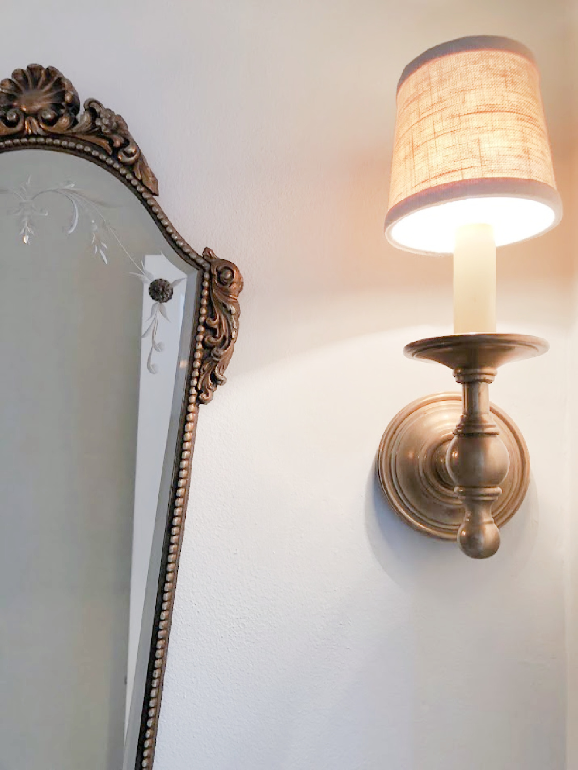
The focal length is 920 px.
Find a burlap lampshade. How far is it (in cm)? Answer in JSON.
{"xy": [470, 146], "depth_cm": 64.5}
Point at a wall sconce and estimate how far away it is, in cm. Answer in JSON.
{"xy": [465, 216], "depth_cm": 71.1}
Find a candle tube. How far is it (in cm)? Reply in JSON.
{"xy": [474, 280], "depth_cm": 67.5}
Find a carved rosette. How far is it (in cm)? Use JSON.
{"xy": [219, 325], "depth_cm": 74.7}
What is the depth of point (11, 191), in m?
0.749
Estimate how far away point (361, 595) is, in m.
0.772
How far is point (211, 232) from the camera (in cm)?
78.1
